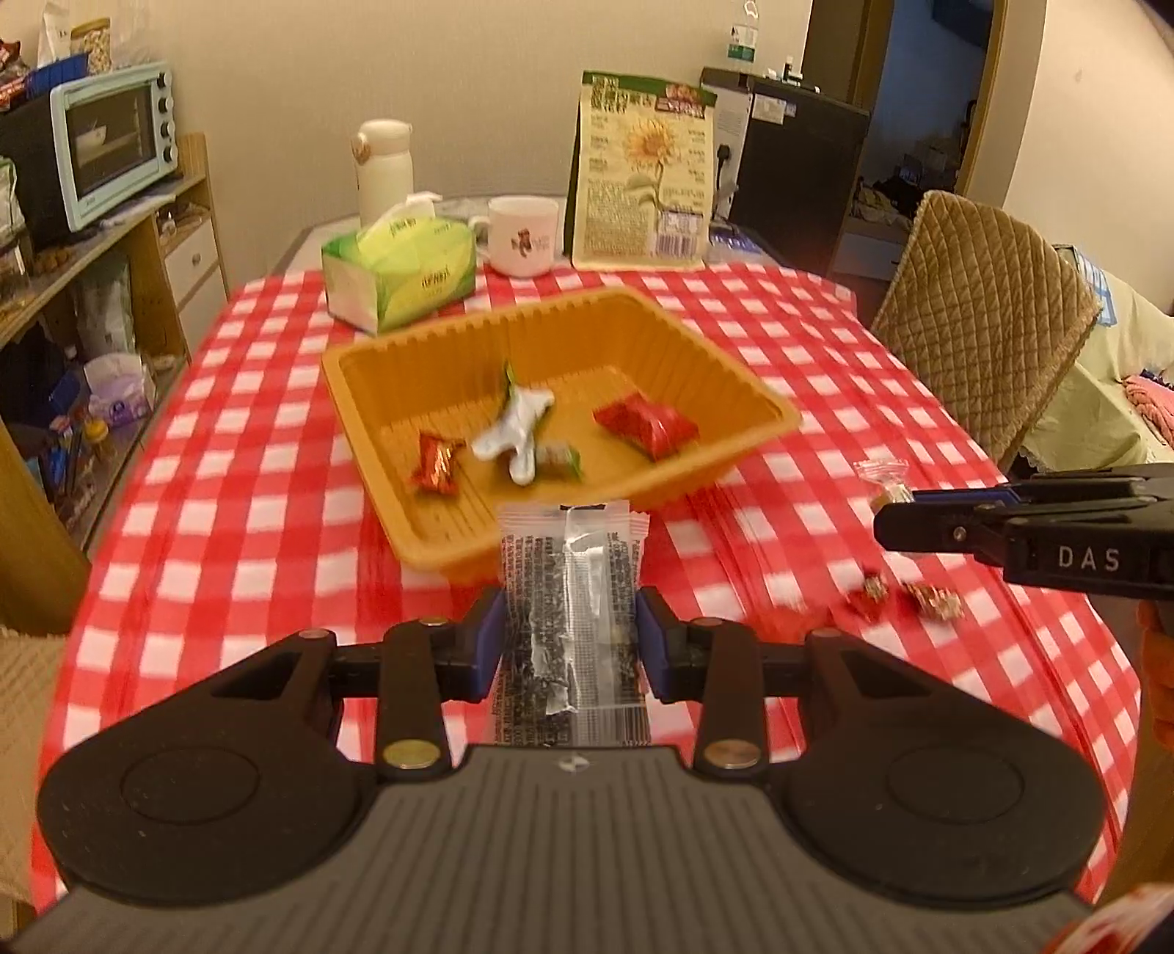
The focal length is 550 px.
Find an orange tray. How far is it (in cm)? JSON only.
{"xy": [596, 346], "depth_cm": 47.3}
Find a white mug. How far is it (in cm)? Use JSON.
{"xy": [519, 230], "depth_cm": 57.6}
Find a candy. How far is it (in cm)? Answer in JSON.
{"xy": [658, 428], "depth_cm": 38.2}
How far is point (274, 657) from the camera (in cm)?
8.2
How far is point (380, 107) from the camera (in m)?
1.021
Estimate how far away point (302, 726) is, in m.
0.061
